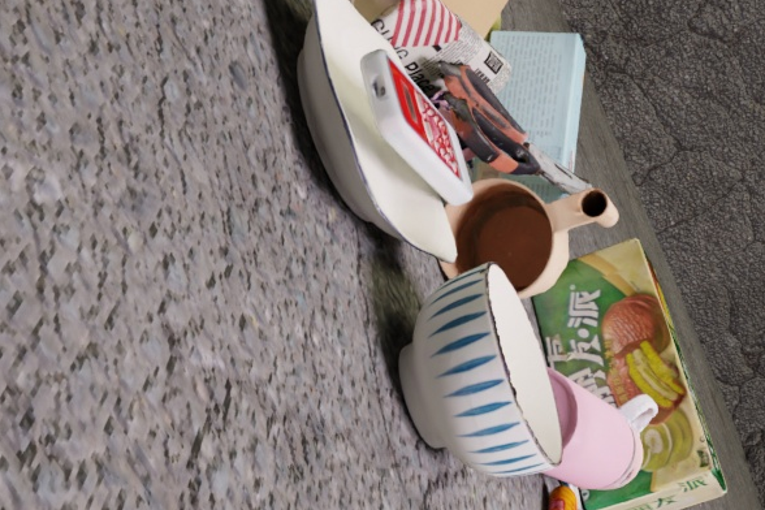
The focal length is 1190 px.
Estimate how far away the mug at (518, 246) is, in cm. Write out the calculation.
Opposite edges: (447, 215), (618, 215)
True span ≈ 12.4 cm
Apparent span = 618 - 447 = 171 px
Depth = focal length * true span / apparent span = 1190 * 12.4 / 171 = 86.3 cm
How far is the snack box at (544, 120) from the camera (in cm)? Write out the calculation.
Opposite edges: (567, 32), (545, 202)
True span ≈ 14.0 cm
Apparent span = sqrt((567 - 545)^2 + (202 - 32)^2) = 171 px
Depth = focal length * true span / apparent span = 1190 * 14.0 / 171 = 97.4 cm
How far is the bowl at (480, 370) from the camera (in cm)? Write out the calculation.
Opposite edges: (485, 263), (487, 474)
True span ≈ 11.7 cm
Apparent span = sqrt((487 - 485)^2 + (474 - 263)^2) = 211 px
Depth = focal length * true span / apparent span = 1190 * 11.7 / 211 = 66.0 cm
